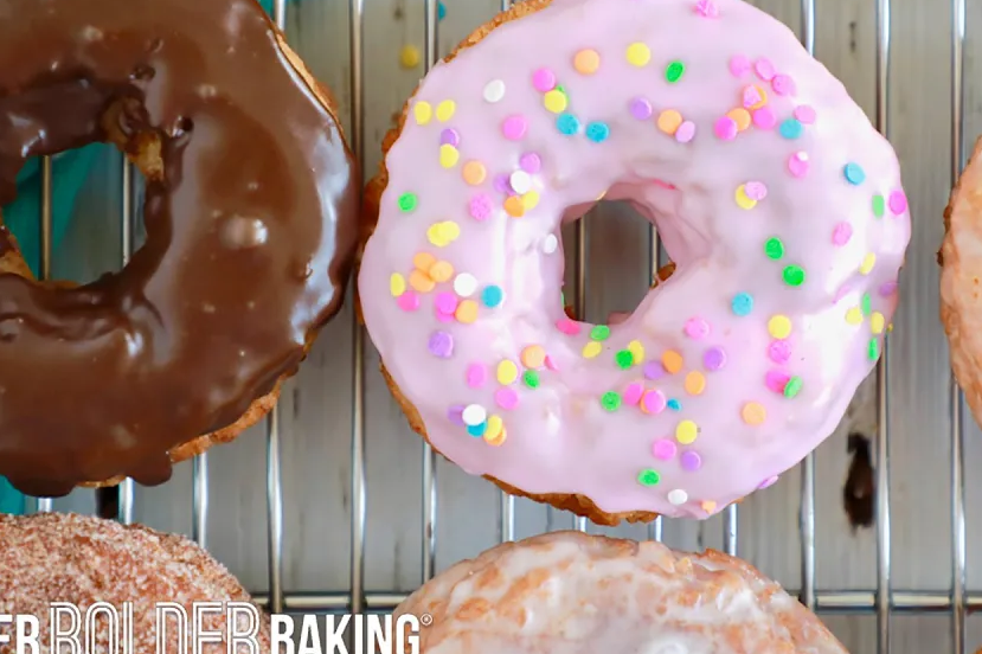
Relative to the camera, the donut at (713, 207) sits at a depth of 27 centimeters.
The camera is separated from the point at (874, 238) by 27 centimeters.
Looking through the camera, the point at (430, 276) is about 27 centimeters away.
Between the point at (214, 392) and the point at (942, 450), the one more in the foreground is the point at (214, 392).
